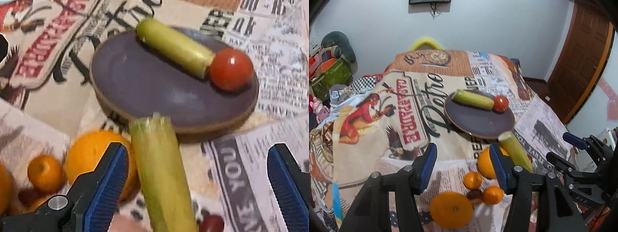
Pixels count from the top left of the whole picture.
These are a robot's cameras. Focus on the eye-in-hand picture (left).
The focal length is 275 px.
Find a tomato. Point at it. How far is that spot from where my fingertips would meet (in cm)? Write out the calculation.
Where the fingertips would meet: pixel (198, 158), depth ≈ 12.9 cm
Tomato: pixel (230, 64), depth ≈ 29.5 cm
Forward = object depth − fingertip depth = 29.5 − 12.9 = 16.6 cm
Right of the fingertips ≈ 3.6 cm
Down from the fingertips ≈ -5.6 cm
Straight-line distance = √(forward² + right² + down²) = √(16.6² + 3.6² + (-5.6)²) = 17.9 cm
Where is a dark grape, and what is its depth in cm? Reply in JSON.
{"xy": [212, 224], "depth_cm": 19.8}
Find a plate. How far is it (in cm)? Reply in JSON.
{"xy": [159, 94], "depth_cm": 29.8}
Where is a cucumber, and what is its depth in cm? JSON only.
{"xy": [175, 48], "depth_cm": 32.3}
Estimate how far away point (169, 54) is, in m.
0.327
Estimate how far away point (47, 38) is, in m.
0.352
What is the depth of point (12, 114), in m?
0.258
